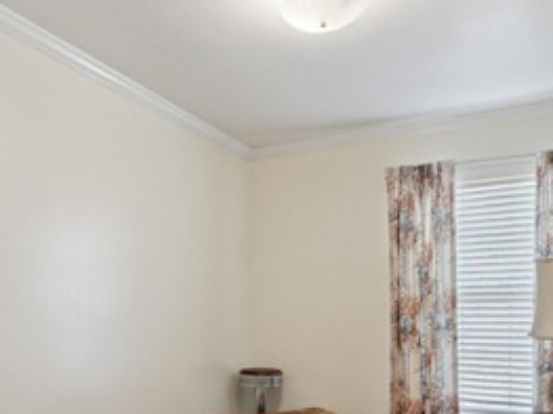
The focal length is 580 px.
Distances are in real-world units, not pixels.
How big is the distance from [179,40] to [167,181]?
990mm

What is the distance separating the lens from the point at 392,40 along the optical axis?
116 inches

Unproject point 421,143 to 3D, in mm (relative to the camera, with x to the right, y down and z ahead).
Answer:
(936, -381, 4026)

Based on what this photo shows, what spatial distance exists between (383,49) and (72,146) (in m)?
1.60

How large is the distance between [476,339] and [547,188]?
1.00 meters

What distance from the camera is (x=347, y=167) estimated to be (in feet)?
13.9

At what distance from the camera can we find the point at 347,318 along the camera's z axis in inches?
159

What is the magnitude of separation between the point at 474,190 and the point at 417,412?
1.47 metres

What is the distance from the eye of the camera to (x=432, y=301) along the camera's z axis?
12.3ft

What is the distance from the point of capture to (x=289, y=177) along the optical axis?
4.43 m

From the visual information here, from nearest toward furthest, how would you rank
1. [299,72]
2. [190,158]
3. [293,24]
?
1. [293,24]
2. [299,72]
3. [190,158]

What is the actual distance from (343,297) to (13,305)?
2337 mm

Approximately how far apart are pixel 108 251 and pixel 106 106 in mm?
779

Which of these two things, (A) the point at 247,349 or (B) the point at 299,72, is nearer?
(B) the point at 299,72

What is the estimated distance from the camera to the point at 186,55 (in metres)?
3.04

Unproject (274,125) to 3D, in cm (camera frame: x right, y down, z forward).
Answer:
(-3, -53, 408)

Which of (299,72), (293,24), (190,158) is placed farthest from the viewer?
(190,158)

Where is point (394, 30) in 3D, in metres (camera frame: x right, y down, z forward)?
(0.52, -0.77, 2.85)

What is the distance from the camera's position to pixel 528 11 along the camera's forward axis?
108 inches

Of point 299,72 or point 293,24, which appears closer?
point 293,24

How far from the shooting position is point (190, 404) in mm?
3593

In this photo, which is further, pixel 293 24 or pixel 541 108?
pixel 541 108

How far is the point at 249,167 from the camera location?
15.0ft
